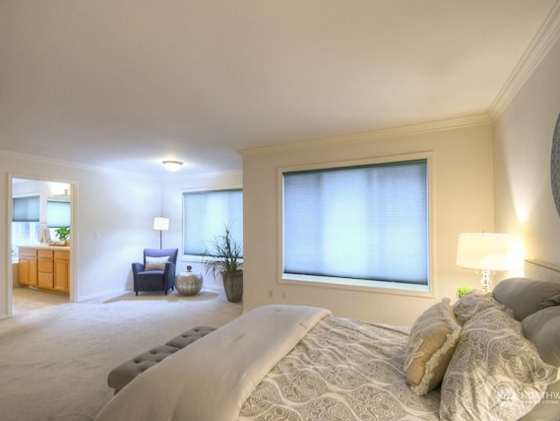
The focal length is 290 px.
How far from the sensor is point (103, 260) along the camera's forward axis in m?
5.57

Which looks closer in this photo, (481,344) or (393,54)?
(481,344)

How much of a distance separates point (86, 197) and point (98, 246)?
0.97 meters

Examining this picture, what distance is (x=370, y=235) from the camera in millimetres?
3605

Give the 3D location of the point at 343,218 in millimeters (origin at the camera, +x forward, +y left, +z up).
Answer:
(3780, -844, -104)

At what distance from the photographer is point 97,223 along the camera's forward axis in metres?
5.47

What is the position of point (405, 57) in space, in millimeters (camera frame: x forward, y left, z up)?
(1965, -863, 1044)

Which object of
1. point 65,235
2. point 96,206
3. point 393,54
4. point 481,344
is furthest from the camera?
point 65,235

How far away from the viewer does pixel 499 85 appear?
2.37 metres

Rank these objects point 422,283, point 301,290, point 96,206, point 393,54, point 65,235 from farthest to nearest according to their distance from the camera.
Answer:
point 65,235 > point 96,206 > point 301,290 > point 422,283 > point 393,54

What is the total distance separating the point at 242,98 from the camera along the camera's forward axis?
101 inches

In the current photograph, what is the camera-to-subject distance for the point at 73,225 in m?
5.09

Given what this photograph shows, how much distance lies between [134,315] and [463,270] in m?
4.48

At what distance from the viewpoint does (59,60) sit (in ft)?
6.36

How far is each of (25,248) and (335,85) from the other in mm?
7363

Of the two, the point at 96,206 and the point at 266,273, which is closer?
the point at 266,273

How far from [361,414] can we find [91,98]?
3.00 meters

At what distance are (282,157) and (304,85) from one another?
1824 mm

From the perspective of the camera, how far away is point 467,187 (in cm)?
314

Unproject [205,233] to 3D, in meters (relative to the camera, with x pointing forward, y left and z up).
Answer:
(6.20, 1.62, -0.49)

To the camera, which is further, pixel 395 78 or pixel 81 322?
pixel 81 322

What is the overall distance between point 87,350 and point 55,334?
82 centimetres

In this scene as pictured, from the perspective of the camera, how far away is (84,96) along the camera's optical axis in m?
2.46
